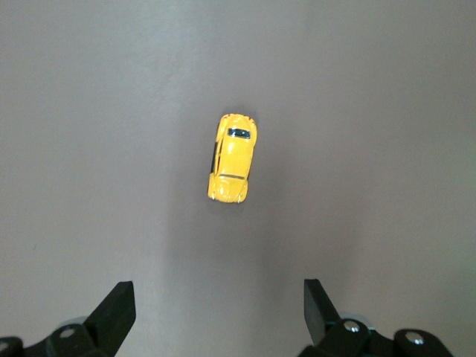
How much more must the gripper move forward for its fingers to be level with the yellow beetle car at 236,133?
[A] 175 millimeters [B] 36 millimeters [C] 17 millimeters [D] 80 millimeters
[A]
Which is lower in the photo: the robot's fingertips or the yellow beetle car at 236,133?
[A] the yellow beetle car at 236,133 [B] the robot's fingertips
[B]
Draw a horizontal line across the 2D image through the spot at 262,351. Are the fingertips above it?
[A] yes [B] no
[A]
